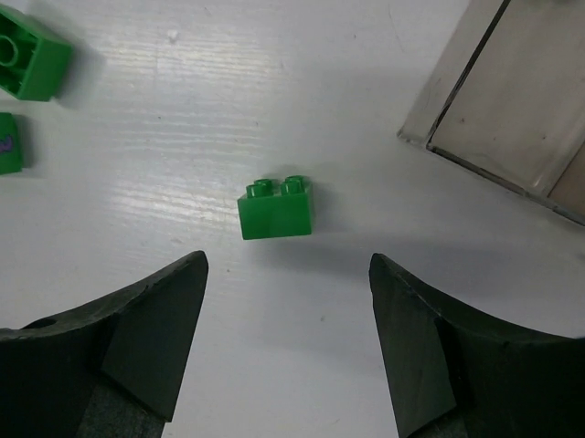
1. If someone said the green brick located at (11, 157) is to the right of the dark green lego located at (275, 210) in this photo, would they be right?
no
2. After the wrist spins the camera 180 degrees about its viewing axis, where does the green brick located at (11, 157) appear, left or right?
right
